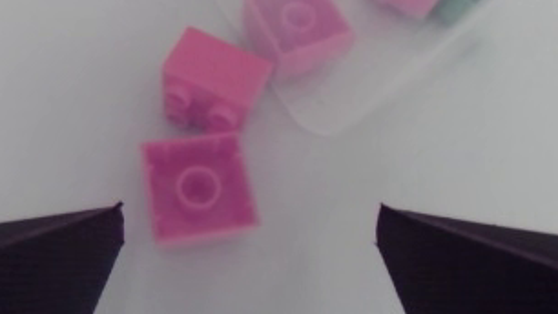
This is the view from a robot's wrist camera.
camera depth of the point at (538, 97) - 0.202 m.
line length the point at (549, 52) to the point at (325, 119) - 0.173 m.
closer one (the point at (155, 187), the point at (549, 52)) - The point at (155, 187).
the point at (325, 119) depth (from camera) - 0.165 m.
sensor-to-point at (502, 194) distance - 0.173 m.
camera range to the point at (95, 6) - 0.159 m.
